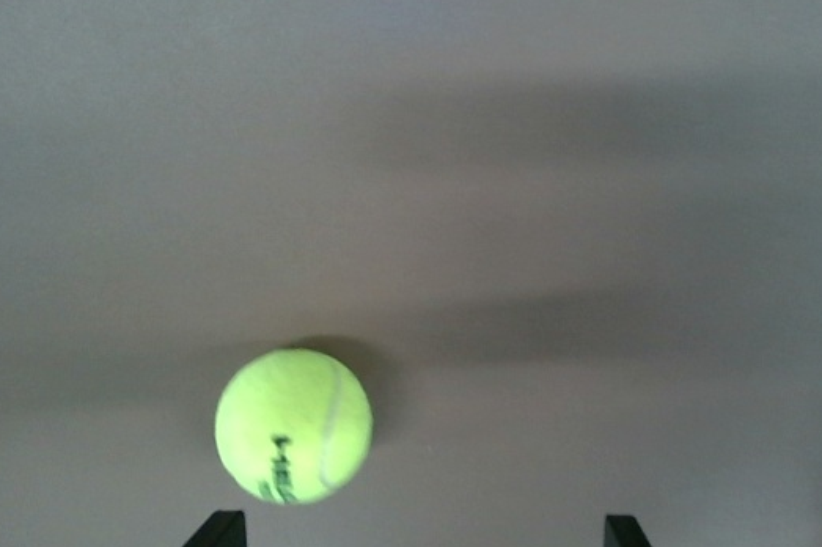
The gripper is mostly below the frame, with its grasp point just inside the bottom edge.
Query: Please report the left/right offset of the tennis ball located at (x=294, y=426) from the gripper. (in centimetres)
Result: left 5.9 cm
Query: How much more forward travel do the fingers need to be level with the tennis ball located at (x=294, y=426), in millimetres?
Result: approx. 80 mm
